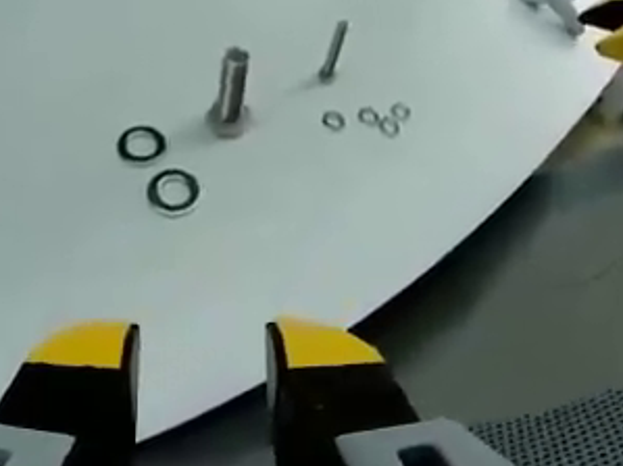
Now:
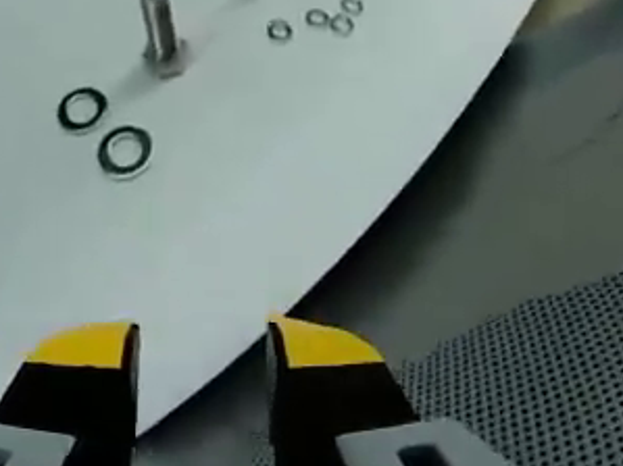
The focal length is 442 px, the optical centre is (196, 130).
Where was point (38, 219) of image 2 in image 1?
[76, 231]
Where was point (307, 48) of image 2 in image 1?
[355, 141]
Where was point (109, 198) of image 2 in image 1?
[149, 230]
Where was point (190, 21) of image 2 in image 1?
[256, 93]
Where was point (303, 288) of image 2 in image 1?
hidden
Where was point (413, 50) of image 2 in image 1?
[447, 162]
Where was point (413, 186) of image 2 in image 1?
[425, 280]
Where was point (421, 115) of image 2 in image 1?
[444, 219]
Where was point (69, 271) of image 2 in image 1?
[95, 285]
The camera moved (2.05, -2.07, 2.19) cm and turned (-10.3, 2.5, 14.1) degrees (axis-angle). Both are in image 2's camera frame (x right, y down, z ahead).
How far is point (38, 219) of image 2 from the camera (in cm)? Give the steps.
Same point in image 1: (76, 231)
Lens distortion: too large to triangulate
Depth ≈ 25.8 cm
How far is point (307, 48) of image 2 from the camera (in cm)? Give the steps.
Same point in image 1: (355, 141)
Lens distortion: too large to triangulate
Depth ≈ 30.6 cm
